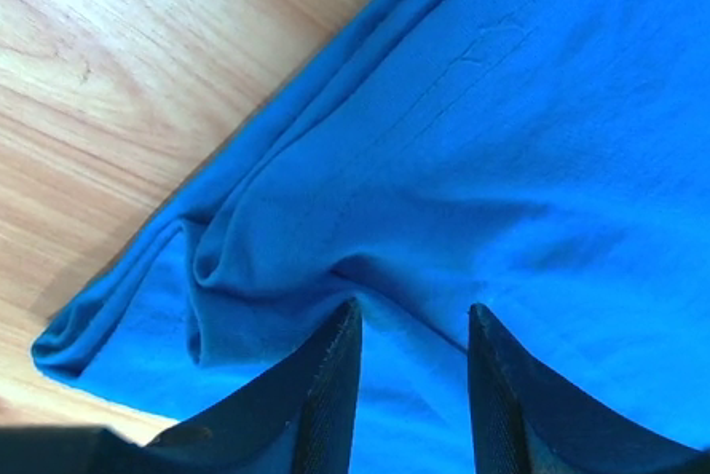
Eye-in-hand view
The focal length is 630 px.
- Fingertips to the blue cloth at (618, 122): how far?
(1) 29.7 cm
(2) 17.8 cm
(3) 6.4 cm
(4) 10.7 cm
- (3) 6.4 cm
